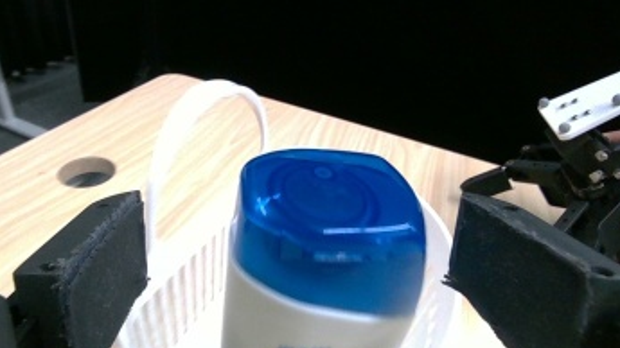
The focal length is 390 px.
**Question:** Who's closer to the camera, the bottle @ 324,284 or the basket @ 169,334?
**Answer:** the bottle

